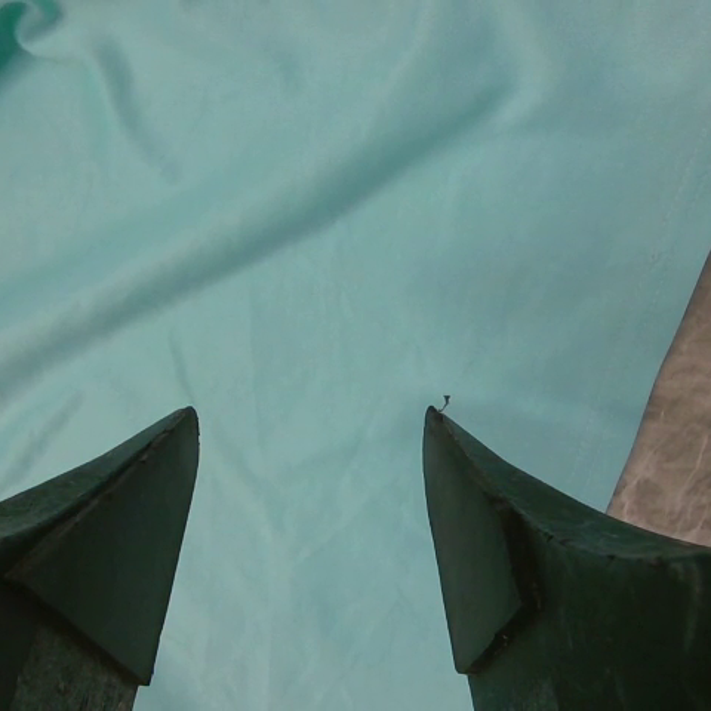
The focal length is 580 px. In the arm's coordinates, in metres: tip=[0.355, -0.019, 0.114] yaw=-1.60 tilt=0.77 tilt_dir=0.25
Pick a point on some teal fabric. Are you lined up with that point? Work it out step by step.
Teal fabric: pixel (302, 221)
Where the gripper would land, going straight down: (382, 363)
Error right in the image ~ -0.035 m
Error up in the image ~ 0.059 m
Image right, in the arm's axes = (cos(yaw), sin(yaw)) = (cos(-1.60), sin(-1.60)) = (-0.029, -1.000)
Image up, in the arm's axes = (-sin(yaw), cos(yaw)) = (1.000, -0.029)
Move = error right * image right + error up * image up = -0.035 * (-0.029, -1.000) + 0.059 * (1.000, -0.029) = (0.060, 0.033) m
Target = tip + move = (0.355, -0.019) + (0.060, 0.033) = (0.415, 0.014) m
Length of the move = sqrt(0.060**2 + 0.033**2) = 0.068 m
Lined up (within 0.02 m)? 0.068 >= 0.02, so no
